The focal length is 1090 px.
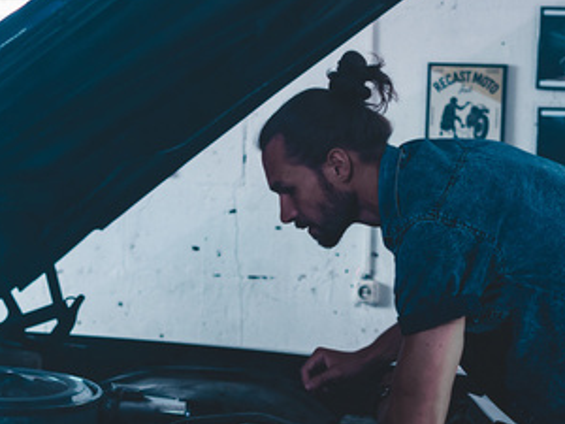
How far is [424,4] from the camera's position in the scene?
12.1ft

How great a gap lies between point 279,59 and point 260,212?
1.62 m

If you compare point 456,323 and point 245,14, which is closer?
point 456,323

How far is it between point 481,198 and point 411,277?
17 centimetres

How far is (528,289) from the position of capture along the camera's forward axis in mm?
1625

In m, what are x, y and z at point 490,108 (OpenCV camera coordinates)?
(0.69, -0.34, 3.66)

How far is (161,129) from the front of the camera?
7.57 ft

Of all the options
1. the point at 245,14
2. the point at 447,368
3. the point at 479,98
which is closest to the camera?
the point at 447,368

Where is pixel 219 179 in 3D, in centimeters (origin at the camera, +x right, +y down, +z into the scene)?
(-22, -11, 385)

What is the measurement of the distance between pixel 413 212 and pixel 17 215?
107cm

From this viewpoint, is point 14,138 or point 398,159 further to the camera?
point 14,138

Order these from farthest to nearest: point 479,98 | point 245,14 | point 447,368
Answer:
point 479,98, point 245,14, point 447,368

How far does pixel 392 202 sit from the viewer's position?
1.65m

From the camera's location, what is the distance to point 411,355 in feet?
5.15

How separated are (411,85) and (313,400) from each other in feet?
5.16

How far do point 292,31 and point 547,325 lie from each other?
2.70 feet

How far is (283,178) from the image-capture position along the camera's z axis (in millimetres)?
1762

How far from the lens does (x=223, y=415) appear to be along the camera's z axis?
211 cm

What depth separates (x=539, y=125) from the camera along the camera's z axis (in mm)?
3641

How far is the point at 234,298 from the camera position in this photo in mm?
3823

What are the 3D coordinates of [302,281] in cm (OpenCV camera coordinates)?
(7, 24, 378)

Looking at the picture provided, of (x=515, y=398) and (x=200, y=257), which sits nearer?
(x=515, y=398)

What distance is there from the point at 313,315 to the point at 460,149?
2.14 m
